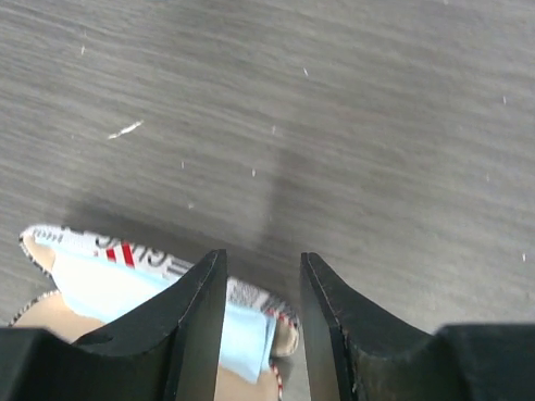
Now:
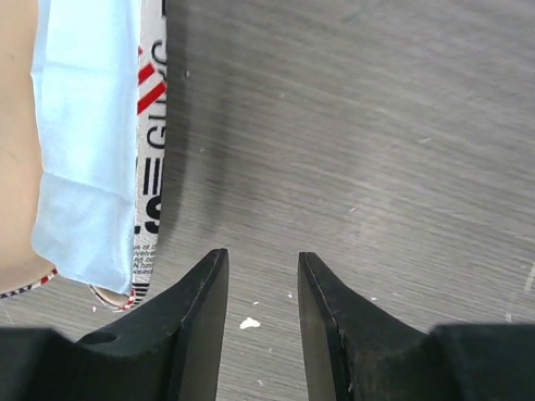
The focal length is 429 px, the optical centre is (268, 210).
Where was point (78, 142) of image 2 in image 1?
hidden
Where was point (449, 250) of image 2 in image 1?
out of view
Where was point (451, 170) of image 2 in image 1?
hidden
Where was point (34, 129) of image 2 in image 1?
hidden
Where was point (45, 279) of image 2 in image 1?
out of view
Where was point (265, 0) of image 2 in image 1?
[287, 237]
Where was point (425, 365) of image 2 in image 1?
on the gripper
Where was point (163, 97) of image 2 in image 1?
hidden
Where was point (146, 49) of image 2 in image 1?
hidden
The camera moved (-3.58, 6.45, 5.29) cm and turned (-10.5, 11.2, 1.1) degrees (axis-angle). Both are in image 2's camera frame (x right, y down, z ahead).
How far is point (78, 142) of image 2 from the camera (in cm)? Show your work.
Same point in image 1: hidden, so can't triangulate
Depth ≈ 18.6 cm
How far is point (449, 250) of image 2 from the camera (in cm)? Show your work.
Same point in image 1: out of view, so can't triangulate
Depth ≈ 22.2 cm
